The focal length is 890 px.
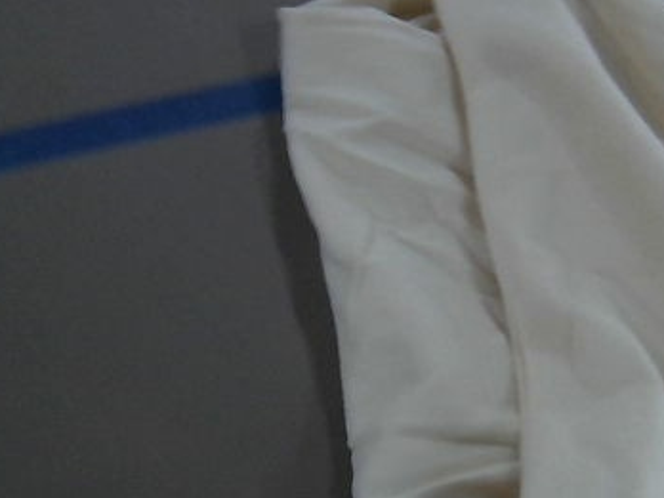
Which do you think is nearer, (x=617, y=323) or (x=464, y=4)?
(x=617, y=323)

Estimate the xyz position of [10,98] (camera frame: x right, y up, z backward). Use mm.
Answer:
(-84, 39, -240)

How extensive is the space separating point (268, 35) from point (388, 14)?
0.107 ft

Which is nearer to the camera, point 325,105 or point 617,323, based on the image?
point 617,323

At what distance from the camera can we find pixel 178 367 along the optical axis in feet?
0.71

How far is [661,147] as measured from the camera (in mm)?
218

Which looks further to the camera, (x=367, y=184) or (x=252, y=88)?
(x=252, y=88)

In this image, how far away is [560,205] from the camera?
21.4cm

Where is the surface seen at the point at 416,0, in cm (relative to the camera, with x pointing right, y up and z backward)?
(2.3, 6.6, -24.2)

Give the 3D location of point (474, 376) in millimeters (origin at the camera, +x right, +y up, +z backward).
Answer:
(31, -28, -194)

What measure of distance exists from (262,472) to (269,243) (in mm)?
57

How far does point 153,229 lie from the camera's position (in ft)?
0.74

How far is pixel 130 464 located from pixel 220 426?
2.3cm

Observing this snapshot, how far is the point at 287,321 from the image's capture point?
219 millimetres

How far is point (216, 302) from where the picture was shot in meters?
0.22

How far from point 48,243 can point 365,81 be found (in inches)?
3.52

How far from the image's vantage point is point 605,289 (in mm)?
207

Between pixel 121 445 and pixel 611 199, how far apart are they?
5.20 inches

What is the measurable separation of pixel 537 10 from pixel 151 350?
13.0 cm

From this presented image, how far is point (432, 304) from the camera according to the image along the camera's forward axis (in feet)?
0.66

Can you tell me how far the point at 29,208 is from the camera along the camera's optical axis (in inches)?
9.05
